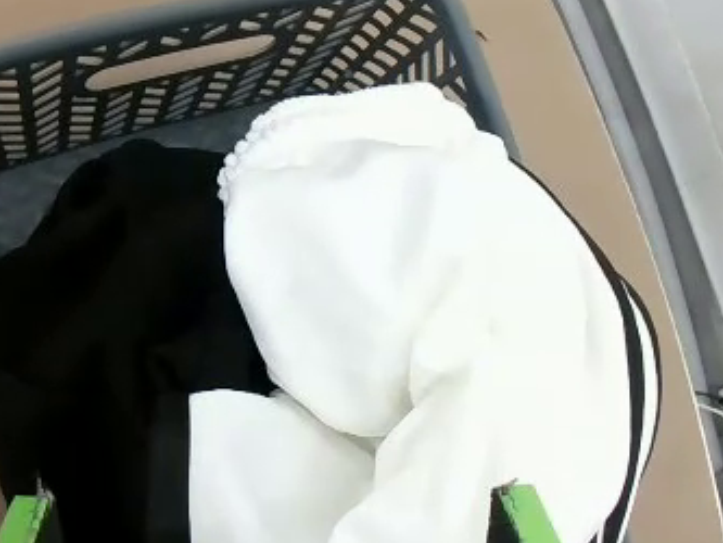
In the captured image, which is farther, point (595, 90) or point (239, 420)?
point (595, 90)

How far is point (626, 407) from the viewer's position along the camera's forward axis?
208mm

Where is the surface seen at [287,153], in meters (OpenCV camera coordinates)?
(-0.020, -0.032, 0.212)

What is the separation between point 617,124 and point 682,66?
0.211m

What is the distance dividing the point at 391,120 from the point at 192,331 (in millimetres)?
83

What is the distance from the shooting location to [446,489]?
0.174 m

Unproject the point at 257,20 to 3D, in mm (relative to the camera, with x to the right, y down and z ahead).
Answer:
(-40, -99, 299)

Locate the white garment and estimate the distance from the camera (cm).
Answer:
(398, 383), 18.8 cm

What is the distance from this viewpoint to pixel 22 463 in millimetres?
197

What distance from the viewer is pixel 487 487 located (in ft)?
0.589

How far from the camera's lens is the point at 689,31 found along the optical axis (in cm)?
150.9

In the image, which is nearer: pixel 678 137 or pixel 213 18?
pixel 213 18

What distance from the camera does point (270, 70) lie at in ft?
1.192

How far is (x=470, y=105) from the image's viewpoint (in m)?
0.325

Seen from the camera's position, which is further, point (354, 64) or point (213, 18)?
point (354, 64)

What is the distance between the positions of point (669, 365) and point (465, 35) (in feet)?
0.987

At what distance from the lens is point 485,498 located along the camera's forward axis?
17.8 cm

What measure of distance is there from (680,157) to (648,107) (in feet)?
0.444
